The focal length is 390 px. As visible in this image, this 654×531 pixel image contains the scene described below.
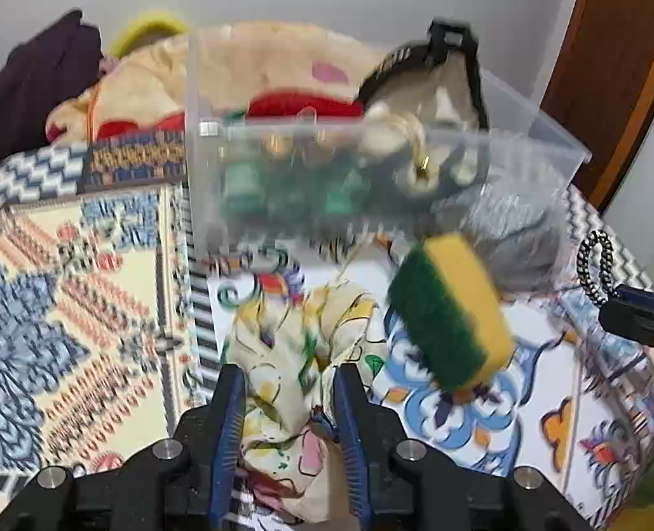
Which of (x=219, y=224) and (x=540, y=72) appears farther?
(x=540, y=72)

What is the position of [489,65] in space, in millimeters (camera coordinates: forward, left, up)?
(1823, -913, 1096)

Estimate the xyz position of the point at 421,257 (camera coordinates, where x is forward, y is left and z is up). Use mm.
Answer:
(171, -42, 4)

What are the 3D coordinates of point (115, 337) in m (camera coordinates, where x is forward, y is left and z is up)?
(0.154, 0.094, -0.032)

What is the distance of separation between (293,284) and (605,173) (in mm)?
1479

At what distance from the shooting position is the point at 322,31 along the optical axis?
0.792 meters

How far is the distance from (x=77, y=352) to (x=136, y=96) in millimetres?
603

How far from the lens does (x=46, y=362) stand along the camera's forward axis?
136 millimetres

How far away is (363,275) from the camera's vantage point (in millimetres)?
205

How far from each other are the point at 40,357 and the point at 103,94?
63.5cm

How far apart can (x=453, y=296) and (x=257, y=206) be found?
0.098 metres

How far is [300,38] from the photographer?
75.3 centimetres

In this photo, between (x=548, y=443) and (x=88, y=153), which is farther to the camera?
(x=88, y=153)

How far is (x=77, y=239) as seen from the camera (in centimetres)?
18.8

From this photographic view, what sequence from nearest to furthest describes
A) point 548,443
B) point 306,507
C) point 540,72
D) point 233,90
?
point 306,507 → point 548,443 → point 233,90 → point 540,72

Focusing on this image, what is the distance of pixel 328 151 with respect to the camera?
16.8 cm

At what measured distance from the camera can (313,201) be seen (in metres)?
0.190

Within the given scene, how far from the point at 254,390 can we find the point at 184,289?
78 millimetres

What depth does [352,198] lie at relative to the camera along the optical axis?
19.7cm

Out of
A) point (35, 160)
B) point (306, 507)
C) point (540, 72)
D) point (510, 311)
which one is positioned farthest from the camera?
point (540, 72)

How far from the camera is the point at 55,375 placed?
13.4cm

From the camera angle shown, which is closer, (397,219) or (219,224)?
(219,224)

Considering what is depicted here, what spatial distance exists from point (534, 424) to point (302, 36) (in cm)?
84.8
